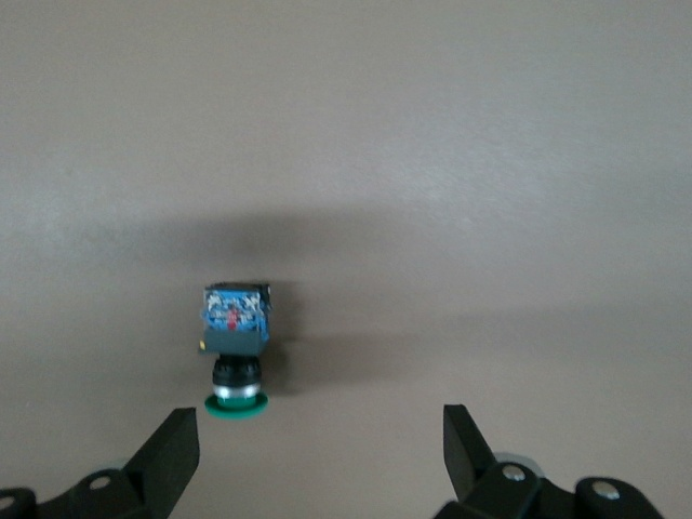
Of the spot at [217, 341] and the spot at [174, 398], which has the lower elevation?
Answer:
spot at [174, 398]
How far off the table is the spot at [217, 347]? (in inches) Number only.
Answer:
1.1
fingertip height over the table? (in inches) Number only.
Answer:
4.2
